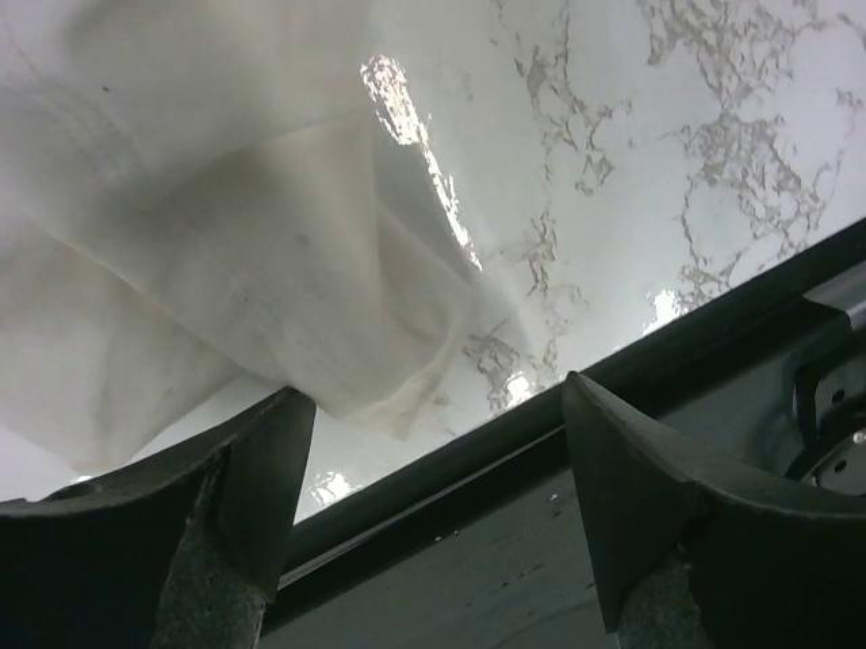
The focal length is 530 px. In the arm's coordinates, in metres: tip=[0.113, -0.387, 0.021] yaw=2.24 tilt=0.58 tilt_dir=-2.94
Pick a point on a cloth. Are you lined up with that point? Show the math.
Cloth: pixel (199, 235)
Spot straight below the gripper: (426, 379)
Gap right in the image ≈ -0.054 m
Gap up in the image ≈ 0.048 m
Image right, in the arm's axes = (cos(yaw), sin(yaw)) = (cos(2.24), sin(2.24)) = (-0.620, 0.784)
Image up, in the arm's axes = (-sin(yaw), cos(yaw)) = (-0.784, -0.620)
Move = gap right * image right + gap up * image up = -0.054 * (-0.620, 0.784) + 0.048 * (-0.784, -0.620) = (-0.004, -0.072) m
Target = tip + move = (0.113, -0.387) + (-0.004, -0.072) = (0.109, -0.459) m
Distance to move = sqrt((-0.004)^2 + (-0.072)^2) = 0.072 m
Lined up (within 0.02 m)? 0.072 >= 0.02, so no
